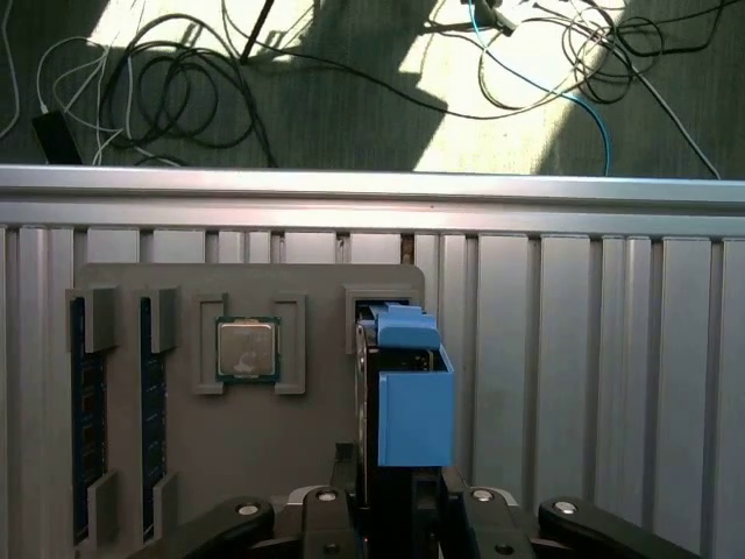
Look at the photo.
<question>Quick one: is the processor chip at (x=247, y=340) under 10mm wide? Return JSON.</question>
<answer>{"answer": false}</answer>
